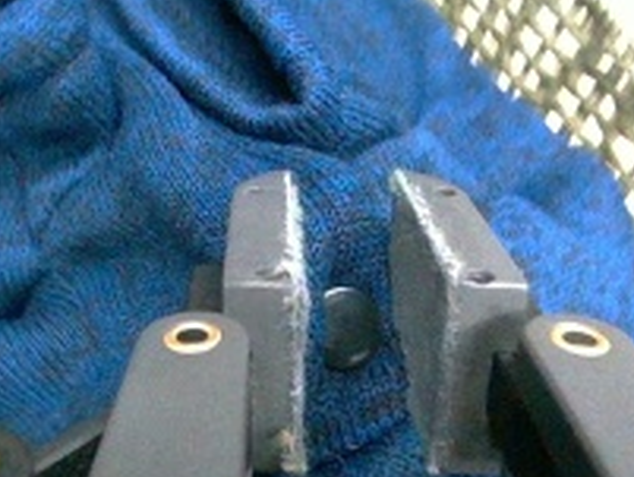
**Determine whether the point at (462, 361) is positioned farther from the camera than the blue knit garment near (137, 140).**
no

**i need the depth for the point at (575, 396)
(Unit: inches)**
2.5

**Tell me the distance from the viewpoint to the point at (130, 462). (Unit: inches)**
2.2

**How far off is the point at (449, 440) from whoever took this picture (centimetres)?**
8.4

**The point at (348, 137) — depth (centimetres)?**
12.1

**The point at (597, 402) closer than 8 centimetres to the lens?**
yes

